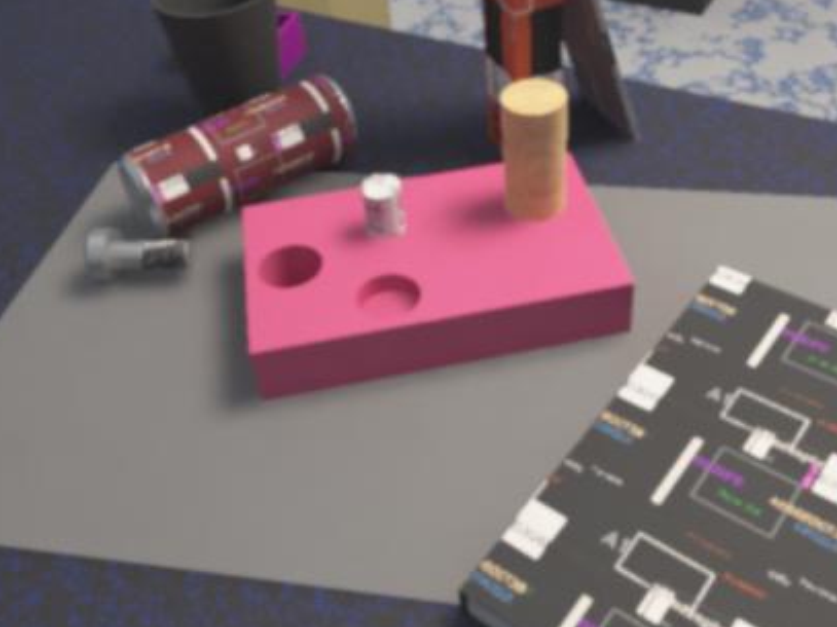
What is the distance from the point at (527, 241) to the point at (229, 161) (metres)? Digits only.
0.179
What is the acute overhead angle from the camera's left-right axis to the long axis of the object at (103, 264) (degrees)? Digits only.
4
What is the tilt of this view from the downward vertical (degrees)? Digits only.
46
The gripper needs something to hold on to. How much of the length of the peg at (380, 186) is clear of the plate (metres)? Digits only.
0.027
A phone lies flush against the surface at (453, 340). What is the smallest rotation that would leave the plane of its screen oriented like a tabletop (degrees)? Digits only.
90
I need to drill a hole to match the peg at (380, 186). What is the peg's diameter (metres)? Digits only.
0.020
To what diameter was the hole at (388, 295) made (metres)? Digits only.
0.032
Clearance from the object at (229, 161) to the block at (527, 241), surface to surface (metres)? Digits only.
0.028
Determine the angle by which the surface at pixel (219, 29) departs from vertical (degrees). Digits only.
7
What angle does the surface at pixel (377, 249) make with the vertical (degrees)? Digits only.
89
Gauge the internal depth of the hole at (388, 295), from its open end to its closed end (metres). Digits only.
0.012
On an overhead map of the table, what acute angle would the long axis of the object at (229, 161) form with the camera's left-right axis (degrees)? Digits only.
35
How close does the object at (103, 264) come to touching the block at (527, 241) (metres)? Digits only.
0.030
